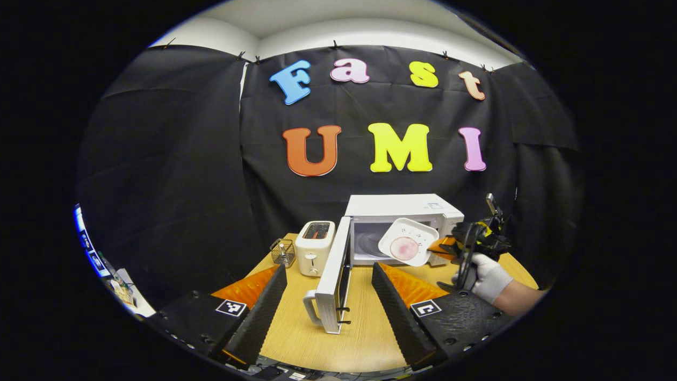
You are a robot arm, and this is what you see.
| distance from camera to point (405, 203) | 58 centimeters |
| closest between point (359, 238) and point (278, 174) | point (359, 238) |
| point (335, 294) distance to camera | 22 centimeters |
